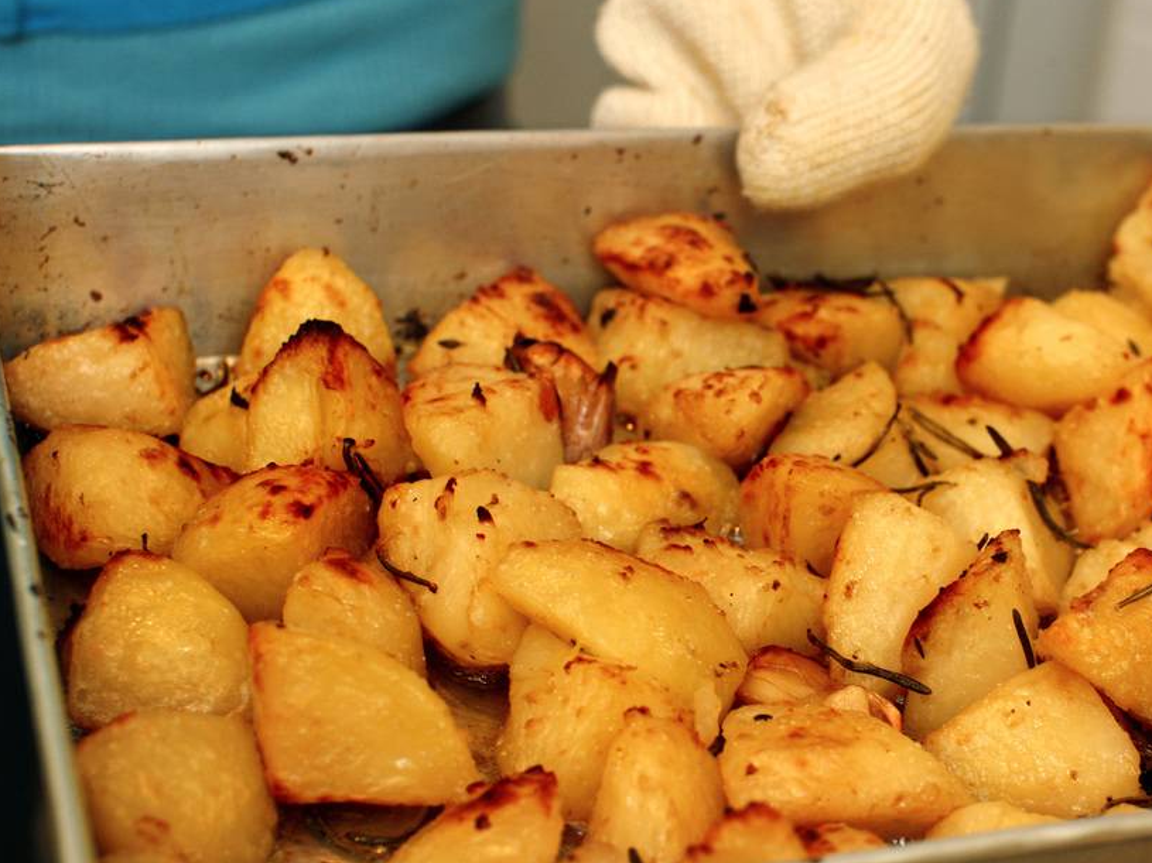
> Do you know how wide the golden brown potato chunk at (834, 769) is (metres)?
about 0.031 m
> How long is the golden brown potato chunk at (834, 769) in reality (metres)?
about 0.056 m
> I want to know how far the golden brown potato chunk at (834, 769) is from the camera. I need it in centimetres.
about 56.3 cm
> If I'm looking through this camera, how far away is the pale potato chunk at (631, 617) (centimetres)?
about 58.7 cm
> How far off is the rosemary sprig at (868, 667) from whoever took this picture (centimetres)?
about 61.2 cm
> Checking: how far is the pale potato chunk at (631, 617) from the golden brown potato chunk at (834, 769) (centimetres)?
about 6.1 cm
